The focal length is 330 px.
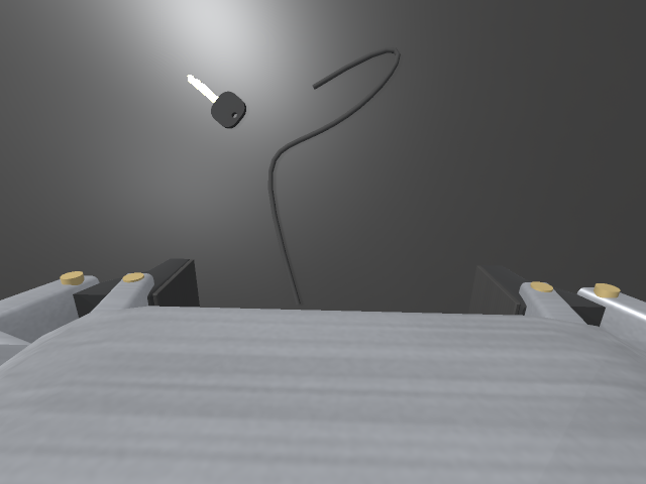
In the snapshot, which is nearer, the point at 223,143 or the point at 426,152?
the point at 426,152

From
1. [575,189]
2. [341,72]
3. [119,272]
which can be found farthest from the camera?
[119,272]

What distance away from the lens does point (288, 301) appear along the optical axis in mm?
225

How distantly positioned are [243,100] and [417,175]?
133 millimetres

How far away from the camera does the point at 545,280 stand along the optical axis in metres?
0.197

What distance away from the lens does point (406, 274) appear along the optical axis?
0.695 feet

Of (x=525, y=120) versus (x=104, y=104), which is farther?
(x=104, y=104)

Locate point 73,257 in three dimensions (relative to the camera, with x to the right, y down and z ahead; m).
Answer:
(-0.195, 0.012, 0.258)

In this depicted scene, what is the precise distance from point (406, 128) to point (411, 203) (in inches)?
1.92

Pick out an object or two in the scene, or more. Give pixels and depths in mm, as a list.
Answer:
- key (222, 105): 235 mm

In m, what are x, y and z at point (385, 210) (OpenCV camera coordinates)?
(0.040, -0.021, 0.215)

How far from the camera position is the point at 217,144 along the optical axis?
0.239 meters

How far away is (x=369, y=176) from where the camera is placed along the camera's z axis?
0.218 metres

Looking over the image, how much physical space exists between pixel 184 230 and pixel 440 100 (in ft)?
0.645

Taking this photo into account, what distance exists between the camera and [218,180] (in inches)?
9.36

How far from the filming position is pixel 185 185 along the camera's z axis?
0.242m

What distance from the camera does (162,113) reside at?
0.248 m

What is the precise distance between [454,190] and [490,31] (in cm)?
10.1
